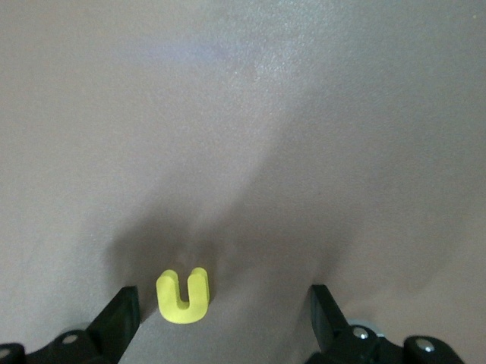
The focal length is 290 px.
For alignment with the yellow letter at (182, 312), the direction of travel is left.
